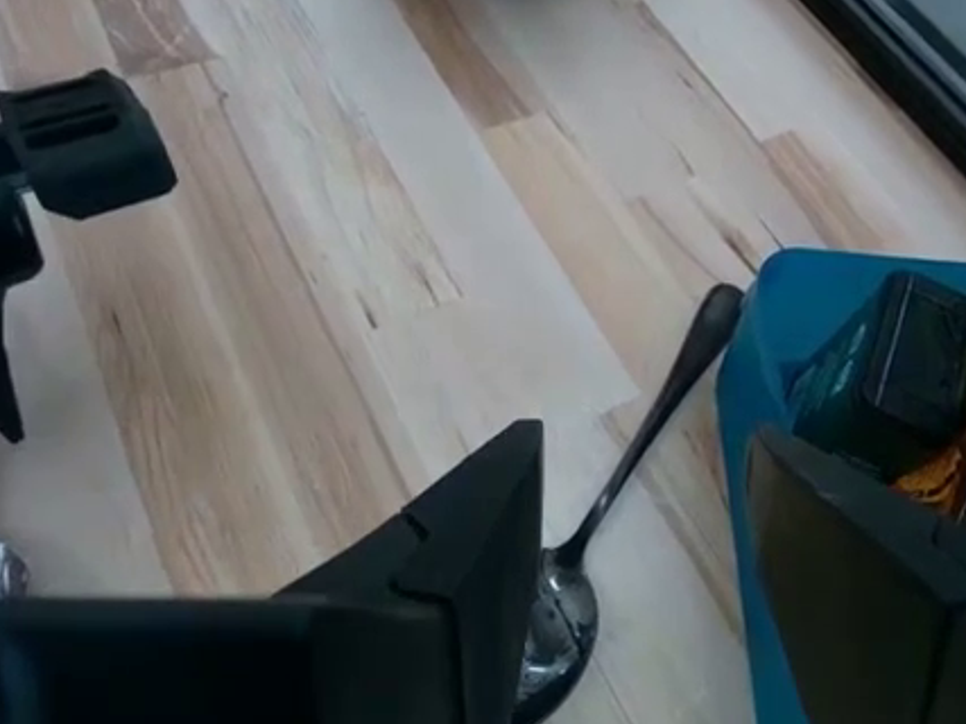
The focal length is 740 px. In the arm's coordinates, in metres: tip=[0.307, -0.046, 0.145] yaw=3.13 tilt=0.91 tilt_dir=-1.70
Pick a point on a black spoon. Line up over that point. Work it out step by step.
Black spoon: pixel (566, 607)
Where the gripper would land: (541, 621)
Gap right in the image ~ 0.008 m
Gap up in the image ~ 0.005 m
Image right, in the arm's axes = (cos(yaw), sin(yaw)) = (cos(3.13), sin(3.13)) = (-1.000, 0.012)
Image up, in the arm's axes = (-sin(yaw), cos(yaw)) = (-0.012, -1.000)
Move = gap right * image right + gap up * image up = 0.008 * (-1.000, 0.012) + 0.005 * (-0.012, -1.000) = (-0.008, -0.005) m
Goal = tip + move = (0.307, -0.046) + (-0.008, -0.005) = (0.299, -0.051) m
Length of the move = sqrt((-0.008)**2 + (-0.005)**2) = 0.009 m
Already lined up (within 0.02 m)? 0.009 < 0.02, so yes
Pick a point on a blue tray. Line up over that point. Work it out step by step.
Blue tray: pixel (813, 288)
Where the gripper would land: (541, 621)
Gap right in the image ~ 0.091 m
Gap up in the image ~ 0.110 m
Image right, in the arm's axes = (cos(yaw), sin(yaw)) = (cos(3.13), sin(3.13)) = (-1.000, 0.012)
Image up, in the arm's axes = (-sin(yaw), cos(yaw)) = (-0.012, -1.000)
Move = gap right * image right + gap up * image up = 0.091 * (-1.000, 0.012) + 0.110 * (-0.012, -1.000) = (-0.092, -0.109) m
Goal = tip + move = (0.307, -0.046) + (-0.092, -0.109) = (0.215, -0.155) m
Length of the move = sqrt((-0.092)**2 + (-0.109)**2) = 0.143 m
Already lined up (within 0.02 m)? 0.143 >= 0.02, so no
